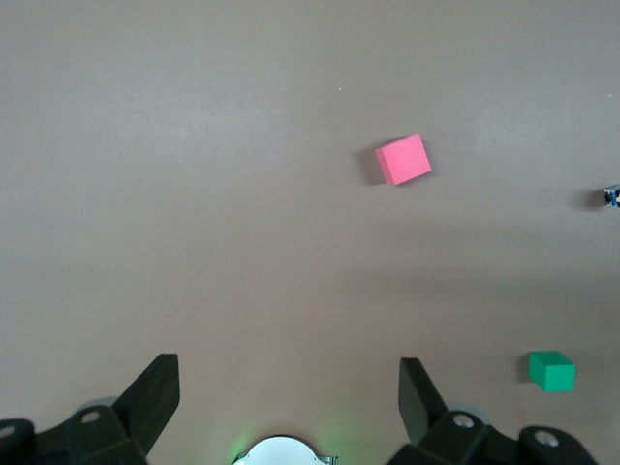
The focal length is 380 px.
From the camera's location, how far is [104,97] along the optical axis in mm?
598

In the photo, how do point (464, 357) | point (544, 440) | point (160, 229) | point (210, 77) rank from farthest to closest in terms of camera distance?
point (464, 357), point (160, 229), point (210, 77), point (544, 440)

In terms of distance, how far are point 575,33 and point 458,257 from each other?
390mm

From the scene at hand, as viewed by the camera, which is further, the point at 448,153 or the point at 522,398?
the point at 522,398

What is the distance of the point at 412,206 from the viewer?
24.79 inches

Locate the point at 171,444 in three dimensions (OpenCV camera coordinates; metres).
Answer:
(-0.271, 0.399, 0.715)

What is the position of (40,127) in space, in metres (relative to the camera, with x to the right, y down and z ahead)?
(-0.445, -0.178, 0.607)

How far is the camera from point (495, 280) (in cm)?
65.4

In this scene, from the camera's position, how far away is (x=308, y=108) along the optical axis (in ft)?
1.970

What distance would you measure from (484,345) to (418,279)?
178 mm

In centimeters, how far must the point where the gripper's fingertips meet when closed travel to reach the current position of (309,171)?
48.5

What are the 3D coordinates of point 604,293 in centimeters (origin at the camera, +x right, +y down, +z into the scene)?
(51.6, 10.0, 65.7)

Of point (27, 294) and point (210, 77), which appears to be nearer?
point (210, 77)

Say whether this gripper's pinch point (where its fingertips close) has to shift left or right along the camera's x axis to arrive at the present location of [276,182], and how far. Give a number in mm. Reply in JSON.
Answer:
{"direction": "left", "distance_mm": 50}

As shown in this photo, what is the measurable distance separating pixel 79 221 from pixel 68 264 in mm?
82

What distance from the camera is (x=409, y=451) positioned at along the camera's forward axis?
86 mm

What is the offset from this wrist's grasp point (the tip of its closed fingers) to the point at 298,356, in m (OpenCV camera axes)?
(-0.015, 0.156, 0.516)

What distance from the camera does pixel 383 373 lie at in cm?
68.7

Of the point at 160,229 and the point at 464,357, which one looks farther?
the point at 464,357

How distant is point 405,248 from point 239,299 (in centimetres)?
30.1

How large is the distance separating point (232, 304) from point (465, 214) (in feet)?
1.409

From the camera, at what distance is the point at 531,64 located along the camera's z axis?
587 mm

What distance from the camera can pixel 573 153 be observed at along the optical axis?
2.010 feet

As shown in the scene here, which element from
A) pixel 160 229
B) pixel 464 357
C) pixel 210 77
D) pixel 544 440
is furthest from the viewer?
pixel 464 357

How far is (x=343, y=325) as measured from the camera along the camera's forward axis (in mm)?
670

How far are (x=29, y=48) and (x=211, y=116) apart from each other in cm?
29.9

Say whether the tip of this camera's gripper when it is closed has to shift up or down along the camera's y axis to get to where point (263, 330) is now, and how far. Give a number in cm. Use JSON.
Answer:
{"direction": "down", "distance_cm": 10.6}
